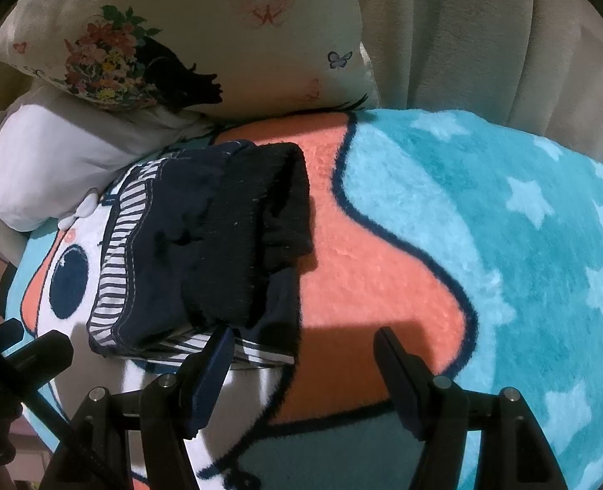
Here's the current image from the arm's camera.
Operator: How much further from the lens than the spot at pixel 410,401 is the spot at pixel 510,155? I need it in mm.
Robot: 103 millimetres farther.
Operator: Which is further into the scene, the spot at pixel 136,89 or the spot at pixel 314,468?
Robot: It would be the spot at pixel 136,89.
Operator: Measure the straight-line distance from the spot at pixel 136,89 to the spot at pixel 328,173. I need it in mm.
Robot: ~182 millimetres
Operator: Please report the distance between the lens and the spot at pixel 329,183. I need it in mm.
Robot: It's roughly 182 millimetres from the lens.
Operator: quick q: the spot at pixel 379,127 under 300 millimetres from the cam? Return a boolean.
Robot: True
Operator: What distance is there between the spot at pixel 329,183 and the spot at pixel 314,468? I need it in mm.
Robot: 183 millimetres
